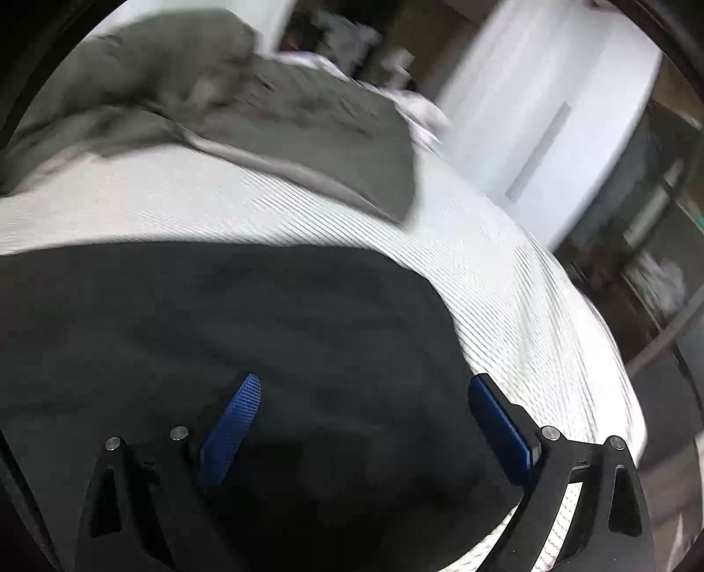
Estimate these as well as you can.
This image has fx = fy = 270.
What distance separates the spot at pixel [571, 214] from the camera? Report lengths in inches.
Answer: Roughly 53.1 inches
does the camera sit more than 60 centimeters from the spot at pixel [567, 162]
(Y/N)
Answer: Y
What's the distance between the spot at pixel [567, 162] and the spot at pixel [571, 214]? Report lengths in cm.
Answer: Roughly 36.3 centimeters
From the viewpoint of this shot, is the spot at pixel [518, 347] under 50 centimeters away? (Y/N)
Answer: Y
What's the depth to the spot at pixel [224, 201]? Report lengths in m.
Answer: Roughly 0.318 meters
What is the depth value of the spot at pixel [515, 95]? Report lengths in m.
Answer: Roughly 1.250 meters
